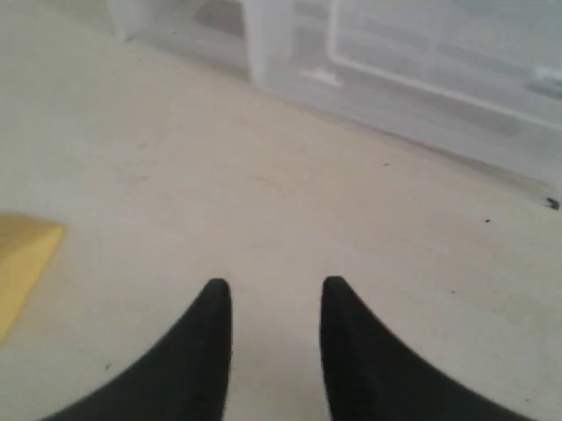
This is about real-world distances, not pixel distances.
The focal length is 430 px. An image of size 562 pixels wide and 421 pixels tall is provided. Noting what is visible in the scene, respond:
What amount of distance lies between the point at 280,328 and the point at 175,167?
12.5 cm

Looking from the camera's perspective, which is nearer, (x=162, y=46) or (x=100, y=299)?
(x=100, y=299)

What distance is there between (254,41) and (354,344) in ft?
0.905

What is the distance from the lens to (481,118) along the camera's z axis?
0.919ft

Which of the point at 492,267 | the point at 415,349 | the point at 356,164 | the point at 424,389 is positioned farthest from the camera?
the point at 356,164

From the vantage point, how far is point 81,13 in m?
0.382

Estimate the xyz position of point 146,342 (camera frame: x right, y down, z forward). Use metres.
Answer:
(-0.066, 0.074, 0.215)

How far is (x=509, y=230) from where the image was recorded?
273 millimetres

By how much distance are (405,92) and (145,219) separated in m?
0.187

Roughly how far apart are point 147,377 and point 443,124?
0.895 feet

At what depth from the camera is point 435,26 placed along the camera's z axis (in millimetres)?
251

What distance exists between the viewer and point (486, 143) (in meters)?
0.291

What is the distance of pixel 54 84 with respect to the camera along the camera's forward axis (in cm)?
32.4

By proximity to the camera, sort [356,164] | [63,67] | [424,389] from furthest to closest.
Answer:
1. [63,67]
2. [356,164]
3. [424,389]

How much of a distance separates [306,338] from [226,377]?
0.383ft

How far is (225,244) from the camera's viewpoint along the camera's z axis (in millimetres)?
252

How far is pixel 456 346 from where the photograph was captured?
0.226 m

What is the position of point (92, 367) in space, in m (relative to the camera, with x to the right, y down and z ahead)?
(-0.089, 0.083, 0.207)

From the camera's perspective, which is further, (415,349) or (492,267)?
(492,267)

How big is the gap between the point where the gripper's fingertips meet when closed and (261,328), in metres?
0.111

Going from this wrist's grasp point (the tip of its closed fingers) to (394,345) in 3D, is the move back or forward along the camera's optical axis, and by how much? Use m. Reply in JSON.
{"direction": "back", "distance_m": 0.037}

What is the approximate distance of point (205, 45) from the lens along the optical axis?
0.353 metres

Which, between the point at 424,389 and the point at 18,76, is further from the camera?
the point at 18,76

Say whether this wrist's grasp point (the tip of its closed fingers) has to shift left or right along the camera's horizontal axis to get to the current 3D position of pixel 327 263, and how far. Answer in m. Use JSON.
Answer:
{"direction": "right", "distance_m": 0.028}

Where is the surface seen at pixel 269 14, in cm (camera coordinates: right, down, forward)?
(-0.7, -12.0, 29.2)

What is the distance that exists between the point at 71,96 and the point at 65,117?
2.2cm

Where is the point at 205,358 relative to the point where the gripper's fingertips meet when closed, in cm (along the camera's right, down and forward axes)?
(-1.3, -0.1, -3.8)
